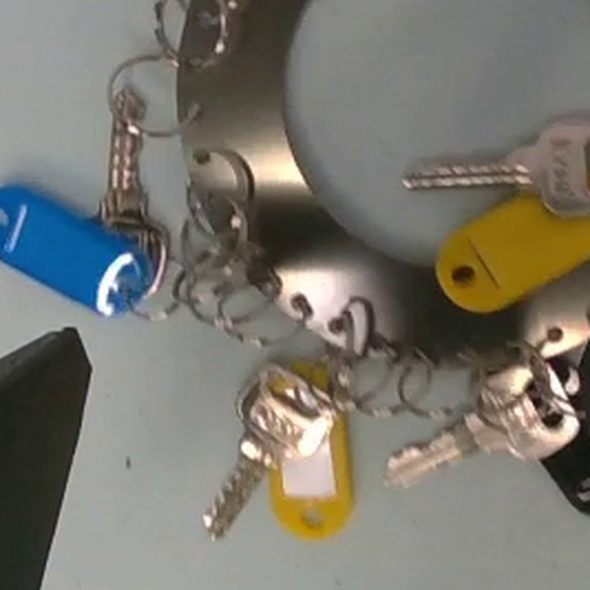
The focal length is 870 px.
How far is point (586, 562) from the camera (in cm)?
23.2
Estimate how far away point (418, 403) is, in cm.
22.9
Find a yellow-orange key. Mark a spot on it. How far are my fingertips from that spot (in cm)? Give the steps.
Where the fingertips would meet: at (332, 353), depth ≈ 14.9 cm
Yellow-orange key: at (518, 248), depth ≈ 21.5 cm
Forward = object depth − fingertip depth = 21.5 − 14.9 = 6.6 cm
Right of the fingertips ≈ 4.6 cm
Down from the fingertips ≈ -1.9 cm
Total distance = √(forward² + right² + down²) = √(6.6² + 4.6² + (-1.9)²) = 8.3 cm
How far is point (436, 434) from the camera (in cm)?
23.0
